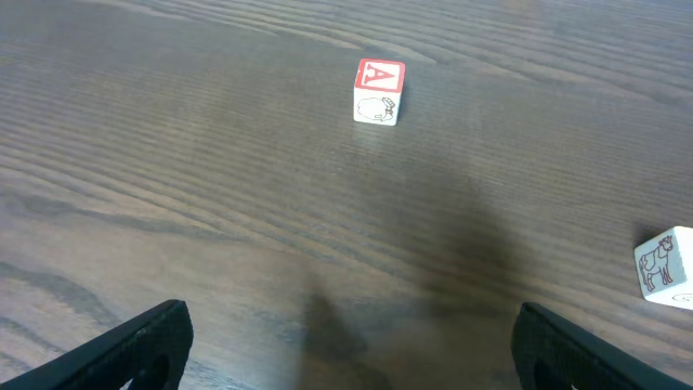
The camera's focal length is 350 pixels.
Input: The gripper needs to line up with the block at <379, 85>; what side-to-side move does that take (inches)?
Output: right by 0.8
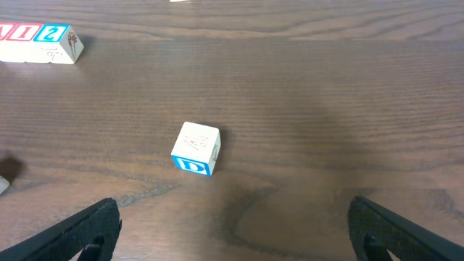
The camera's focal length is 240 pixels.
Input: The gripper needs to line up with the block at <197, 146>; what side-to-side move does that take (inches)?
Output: left by 1.0
